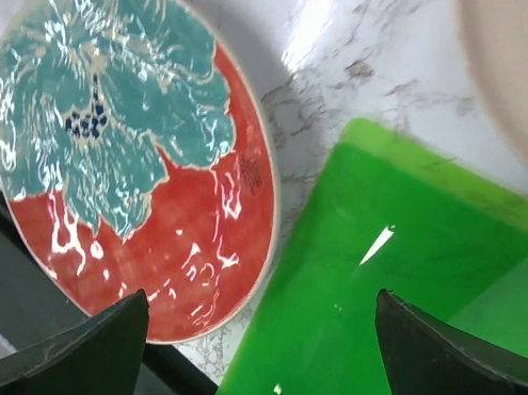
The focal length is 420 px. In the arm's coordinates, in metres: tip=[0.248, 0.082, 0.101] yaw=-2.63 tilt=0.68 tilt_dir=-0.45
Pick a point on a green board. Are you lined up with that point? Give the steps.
Green board: pixel (397, 219)
Going straight down, the gripper lands at: (331, 237)
Gap right in the image: about 0.033 m
Gap up in the image: about 0.015 m
Image right, in the arm's axes = (cos(yaw), sin(yaw)) = (cos(-2.63), sin(-2.63)) = (-0.872, -0.490)
Image up, in the arm's axes = (-sin(yaw), cos(yaw)) = (0.490, -0.872)
Move = gap right * image right + gap up * image up = 0.033 * (-0.872, -0.490) + 0.015 * (0.490, -0.872) = (-0.021, -0.029) m
New position = tip + move = (0.248, 0.082) + (-0.021, -0.029) = (0.227, 0.053) m
Distance to move = sqrt((-0.021)^2 + (-0.029)^2) = 0.036 m
Lined up (within 0.02 m)? 0.036 >= 0.02, so no
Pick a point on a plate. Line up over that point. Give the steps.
Plate: pixel (133, 151)
Going straight down, the gripper lands at: (331, 237)
Gap right in the image: about -0.123 m
Gap up in the image: about 0.043 m
Image right, in the arm's axes = (cos(yaw), sin(yaw)) = (cos(-2.63), sin(-2.63)) = (-0.872, -0.490)
Image up, in the arm's axes = (-sin(yaw), cos(yaw)) = (0.490, -0.872)
Move = gap right * image right + gap up * image up = -0.123 * (-0.872, -0.490) + 0.043 * (0.490, -0.872) = (0.128, 0.023) m
New position = tip + move = (0.248, 0.082) + (0.128, 0.023) = (0.376, 0.105) m
Distance to move = sqrt(0.128^2 + 0.023^2) = 0.130 m
Lined up already (within 0.02 m)? 0.130 >= 0.02, so no
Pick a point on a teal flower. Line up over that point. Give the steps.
Teal flower: pixel (108, 79)
Going straight down, the gripper lands at: (331, 237)
Gap right in the image: about -0.135 m
Gap up in the image: about 0.084 m
Image right, in the arm's axes = (cos(yaw), sin(yaw)) = (cos(-2.63), sin(-2.63)) = (-0.872, -0.490)
Image up, in the arm's axes = (-sin(yaw), cos(yaw)) = (0.490, -0.872)
Move = gap right * image right + gap up * image up = -0.135 * (-0.872, -0.490) + 0.084 * (0.490, -0.872) = (0.159, -0.007) m
New position = tip + move = (0.248, 0.082) + (0.159, -0.007) = (0.407, 0.075) m
Distance to move = sqrt(0.159^2 + (-0.007)^2) = 0.159 m
Lined up already (within 0.02 m)? 0.159 >= 0.02, so no
